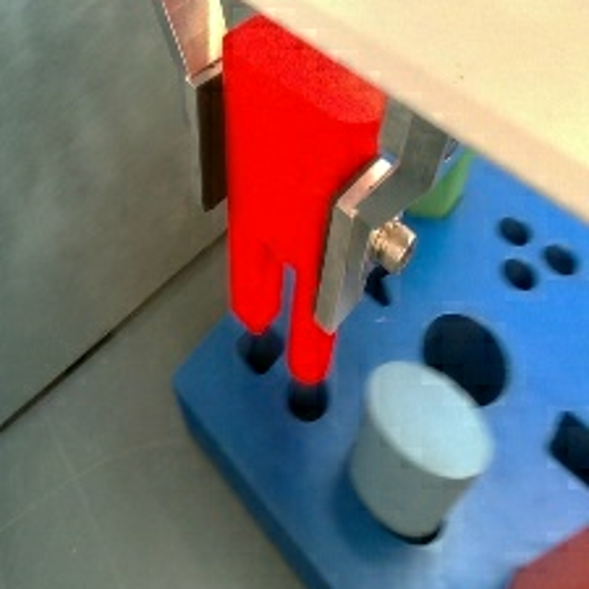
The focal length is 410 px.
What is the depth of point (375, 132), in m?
0.11
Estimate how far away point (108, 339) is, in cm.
29.3
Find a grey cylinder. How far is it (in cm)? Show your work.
Pixel: (422, 438)
Edge pixels: (365, 503), (457, 385)
Size in pixels = √((457 - 365)² + (503 - 385)²) = 150 px
Actual size ≈ 5.6 cm
Depth = focal length · actual size / size in pixels = 410 · 5.6 / 150 = 15.3 cm
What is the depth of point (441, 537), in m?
0.17
